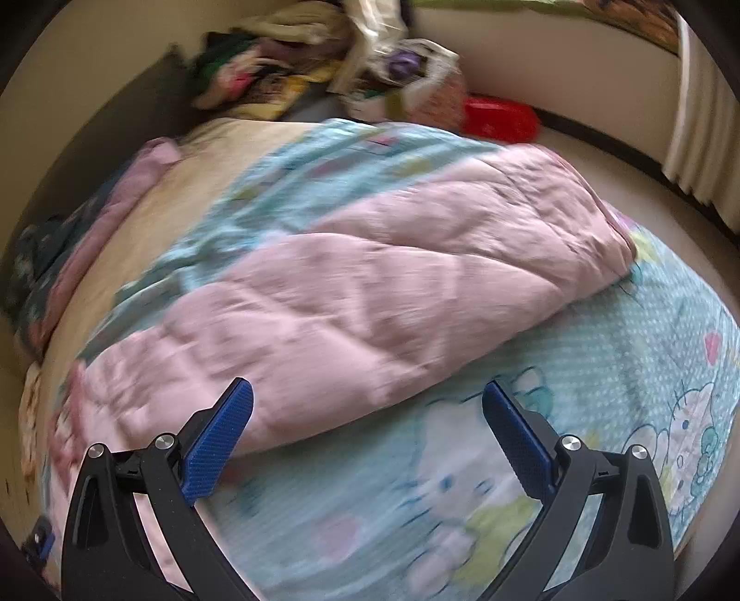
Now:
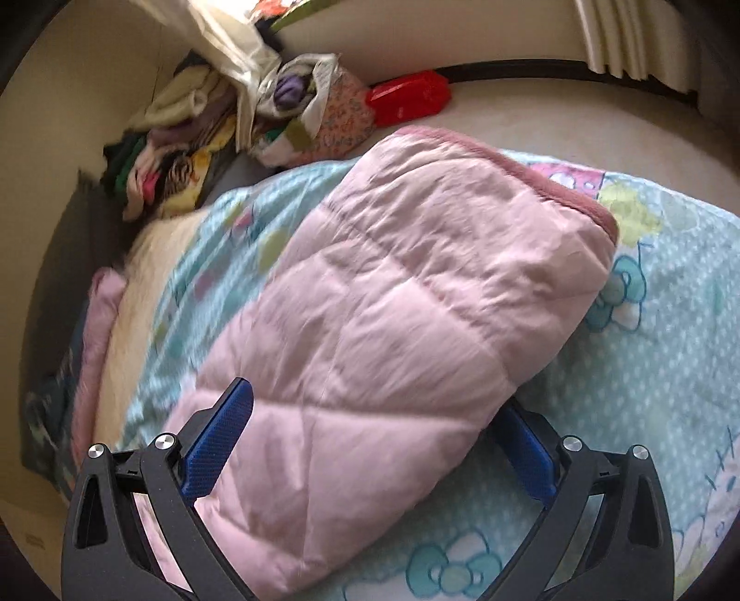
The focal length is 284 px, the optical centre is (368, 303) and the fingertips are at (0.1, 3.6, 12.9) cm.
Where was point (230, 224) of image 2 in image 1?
[363, 138]
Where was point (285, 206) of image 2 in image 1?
[427, 145]
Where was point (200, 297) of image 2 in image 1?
[316, 176]
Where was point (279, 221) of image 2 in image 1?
[427, 153]
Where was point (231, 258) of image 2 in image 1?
[358, 161]
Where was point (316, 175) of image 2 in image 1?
[454, 139]
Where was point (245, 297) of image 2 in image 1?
[380, 188]
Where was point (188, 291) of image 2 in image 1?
[303, 169]
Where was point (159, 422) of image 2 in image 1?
[213, 266]
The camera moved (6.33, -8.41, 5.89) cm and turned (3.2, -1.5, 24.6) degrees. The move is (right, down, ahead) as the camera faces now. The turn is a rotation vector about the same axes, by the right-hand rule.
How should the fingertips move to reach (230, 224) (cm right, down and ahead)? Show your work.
Match in image 1: (363, 138)
Lens distortion: too large to triangulate
Depth ≈ 24.5 cm
Right of the camera ≈ -13.4 cm
Down from the camera ≈ -7.6 cm
From the fingertips = (right, down, depth) - fingertips = (-13.4, -7.6, 24.5) - (0.1, 3.6, 12.9) = (-13.5, -11.2, 11.6) cm
Would the fingertips close on that exact spot? no
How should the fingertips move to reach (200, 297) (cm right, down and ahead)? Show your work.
Match in image 1: (316, 176)
Lens distortion: too large to triangulate
Depth ≈ 24.0 cm
Right of the camera ≈ -16.2 cm
Down from the camera ≈ -0.6 cm
From the fingertips = (right, down, depth) - fingertips = (-16.2, -0.6, 24.0) - (0.1, 3.6, 12.9) = (-16.3, -4.2, 11.1) cm
Would the fingertips close on that exact spot? no
